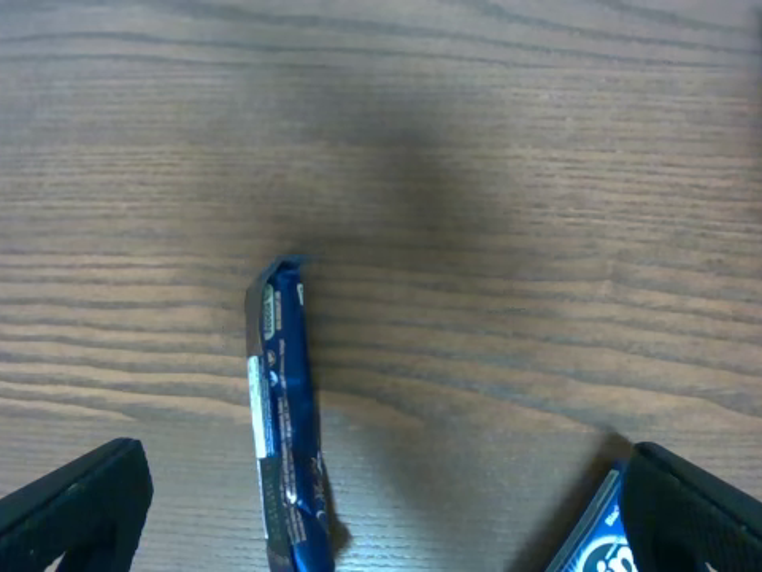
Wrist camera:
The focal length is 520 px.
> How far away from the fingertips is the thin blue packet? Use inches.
Roughly 4.9 inches.
